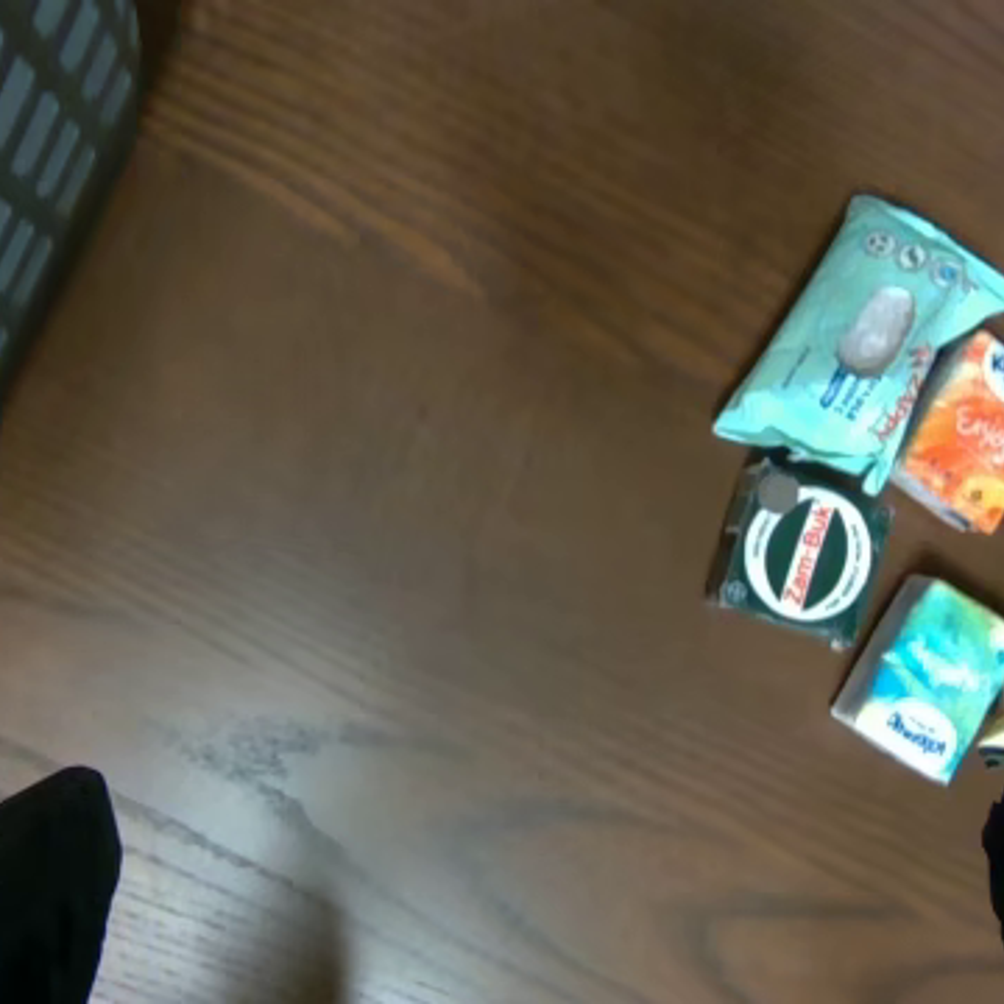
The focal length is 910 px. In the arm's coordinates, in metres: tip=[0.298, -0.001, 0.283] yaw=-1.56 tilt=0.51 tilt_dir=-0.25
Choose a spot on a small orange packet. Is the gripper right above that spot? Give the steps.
Small orange packet: pixel (994, 405)
Going straight down, the gripper lands at: (441, 606)
Offset right in the picture: about 0.230 m
Offset up in the picture: about 0.089 m
Picture right, in the arm's axes = (cos(yaw), sin(yaw)) = (cos(-1.56), sin(-1.56)) = (0.011, -1.000)
Picture up, in the arm's axes = (-sin(yaw), cos(yaw)) = (1.000, 0.011)
Move = offset right * picture right + offset up * picture up = 0.230 * (0.011, -1.000) + 0.089 * (1.000, 0.011) = (0.092, -0.229) m
Goal = tip + move = (0.298, -0.001) + (0.092, -0.229) = (0.390, -0.230) m
Length of the move = sqrt(0.092^2 + (-0.229)^2) = 0.247 m
Lined up (within 0.02 m)? 0.247 >= 0.02, so no
